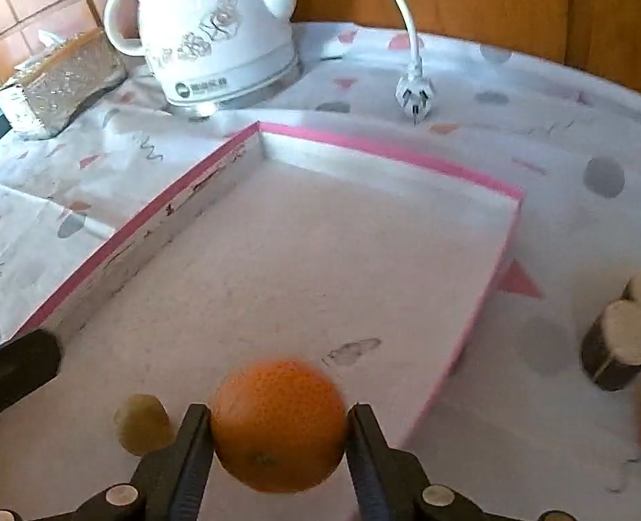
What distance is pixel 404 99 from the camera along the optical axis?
12.55 inches

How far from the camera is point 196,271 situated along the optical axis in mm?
231

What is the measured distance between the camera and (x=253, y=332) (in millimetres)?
197

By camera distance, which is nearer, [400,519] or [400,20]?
[400,519]

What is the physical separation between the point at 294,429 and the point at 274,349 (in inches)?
3.91

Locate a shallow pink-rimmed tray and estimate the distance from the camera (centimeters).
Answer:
(514, 209), 19.9 centimeters

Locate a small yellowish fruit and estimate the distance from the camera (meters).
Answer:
[143,422], 0.151 meters

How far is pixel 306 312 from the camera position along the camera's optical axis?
0.201m

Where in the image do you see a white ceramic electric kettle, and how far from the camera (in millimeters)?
[220,31], 327 millimeters

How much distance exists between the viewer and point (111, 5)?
355 millimetres

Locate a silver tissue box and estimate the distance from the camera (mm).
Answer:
(63, 89), 460 mm

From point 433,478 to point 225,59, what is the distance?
359 millimetres

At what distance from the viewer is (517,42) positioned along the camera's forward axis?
1.140 feet

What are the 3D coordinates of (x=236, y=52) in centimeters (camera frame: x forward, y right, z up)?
(34.6, -7.1, 19.1)

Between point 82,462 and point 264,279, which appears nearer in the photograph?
point 82,462

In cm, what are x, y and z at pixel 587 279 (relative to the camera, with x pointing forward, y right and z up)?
(19.9, 14.8, -0.7)

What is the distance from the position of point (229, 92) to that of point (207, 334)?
0.264 m

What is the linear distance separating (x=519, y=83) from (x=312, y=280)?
293 millimetres

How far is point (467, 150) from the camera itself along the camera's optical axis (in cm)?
26.4

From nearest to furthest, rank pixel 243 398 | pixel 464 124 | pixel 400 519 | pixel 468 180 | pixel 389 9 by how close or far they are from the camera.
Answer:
pixel 400 519 < pixel 243 398 < pixel 468 180 < pixel 464 124 < pixel 389 9

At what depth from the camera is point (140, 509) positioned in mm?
64
